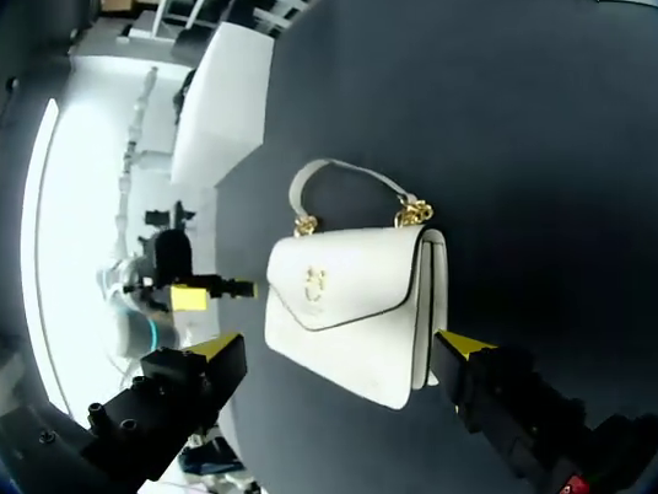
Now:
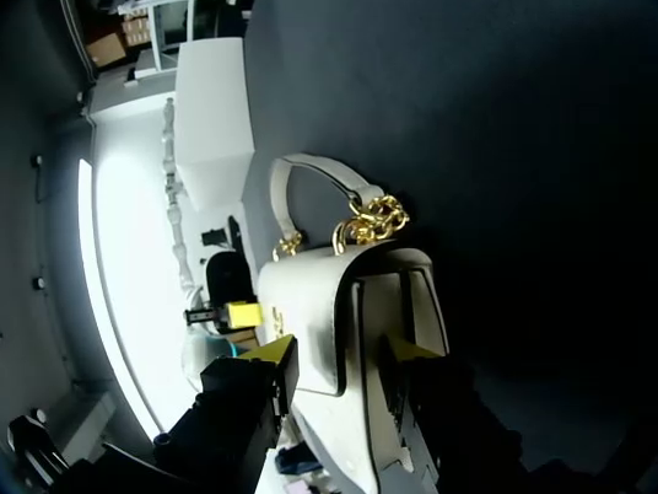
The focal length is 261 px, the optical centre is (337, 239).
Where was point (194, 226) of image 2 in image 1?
[141, 202]
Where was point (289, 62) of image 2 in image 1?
[340, 85]
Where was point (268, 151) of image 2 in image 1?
[279, 148]
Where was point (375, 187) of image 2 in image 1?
[411, 195]
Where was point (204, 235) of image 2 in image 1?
[148, 213]
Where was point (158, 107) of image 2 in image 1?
[141, 73]
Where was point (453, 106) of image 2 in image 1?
[470, 163]
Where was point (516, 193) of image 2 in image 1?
[492, 209]
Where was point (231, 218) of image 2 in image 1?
[179, 203]
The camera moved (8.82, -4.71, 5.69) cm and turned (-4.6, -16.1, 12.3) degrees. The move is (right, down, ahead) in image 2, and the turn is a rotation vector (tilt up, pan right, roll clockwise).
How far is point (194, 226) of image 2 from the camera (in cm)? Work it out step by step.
Same point in image 1: (141, 202)
Lens distortion: too large to triangulate
Depth ≈ 237.1 cm
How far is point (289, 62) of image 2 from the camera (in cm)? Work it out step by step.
Same point in image 1: (340, 85)
Lens distortion: too large to triangulate
Depth ≈ 21.8 cm
